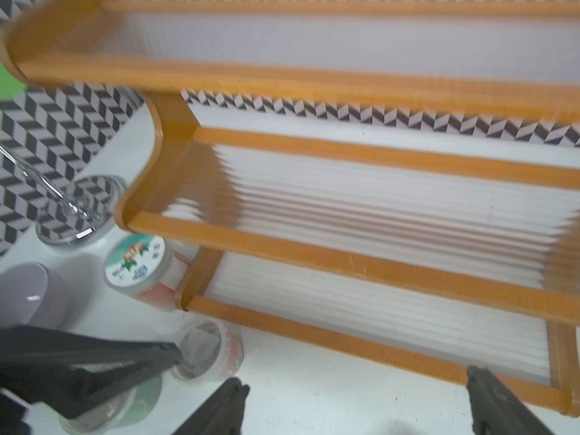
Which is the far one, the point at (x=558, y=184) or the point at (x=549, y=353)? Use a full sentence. Ranking the point at (x=558, y=184) and the point at (x=549, y=353) by depth, the farther comes out as the point at (x=549, y=353).
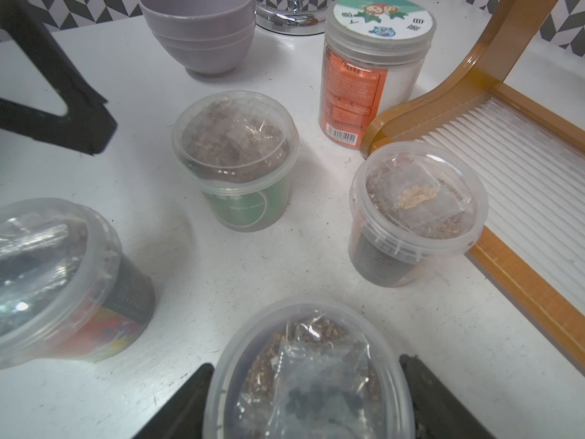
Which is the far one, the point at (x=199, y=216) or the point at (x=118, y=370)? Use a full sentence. Ranking the point at (x=199, y=216) and the point at (x=118, y=370) by depth, the farther comes out as the point at (x=199, y=216).
